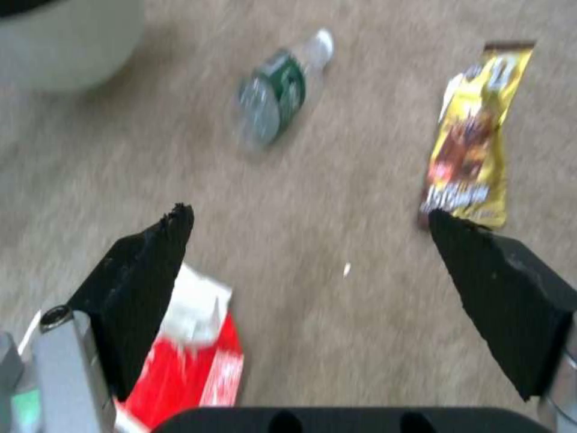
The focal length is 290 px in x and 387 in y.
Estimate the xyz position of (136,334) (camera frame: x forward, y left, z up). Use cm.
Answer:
(8.1, 4.2, -2.4)

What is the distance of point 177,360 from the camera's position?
234 millimetres

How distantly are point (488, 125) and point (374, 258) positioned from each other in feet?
0.60

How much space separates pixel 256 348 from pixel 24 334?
21.3 cm

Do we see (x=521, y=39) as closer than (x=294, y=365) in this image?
No

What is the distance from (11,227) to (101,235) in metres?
0.10

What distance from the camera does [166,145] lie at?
1.174ft

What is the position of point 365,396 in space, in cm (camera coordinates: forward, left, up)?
(23.4, -6.1, -10.7)

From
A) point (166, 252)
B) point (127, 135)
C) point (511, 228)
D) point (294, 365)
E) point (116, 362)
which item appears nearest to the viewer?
point (116, 362)

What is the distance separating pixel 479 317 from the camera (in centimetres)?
9.5

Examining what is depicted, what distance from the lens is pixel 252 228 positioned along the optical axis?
303 mm

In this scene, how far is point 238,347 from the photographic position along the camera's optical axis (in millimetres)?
236

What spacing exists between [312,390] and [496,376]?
0.15 meters

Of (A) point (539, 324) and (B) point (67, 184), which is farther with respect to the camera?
(B) point (67, 184)

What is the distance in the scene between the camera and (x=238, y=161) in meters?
0.34

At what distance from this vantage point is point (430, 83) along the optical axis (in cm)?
38.8

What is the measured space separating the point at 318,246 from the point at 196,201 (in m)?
0.14

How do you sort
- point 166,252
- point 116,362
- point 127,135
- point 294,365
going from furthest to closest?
point 127,135, point 294,365, point 166,252, point 116,362

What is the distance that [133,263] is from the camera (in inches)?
3.22

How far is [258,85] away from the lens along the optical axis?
31.1cm

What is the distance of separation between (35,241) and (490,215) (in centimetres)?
46.2

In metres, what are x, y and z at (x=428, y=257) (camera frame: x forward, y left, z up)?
(0.283, -0.134, -0.028)

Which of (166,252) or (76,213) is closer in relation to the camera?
(166,252)
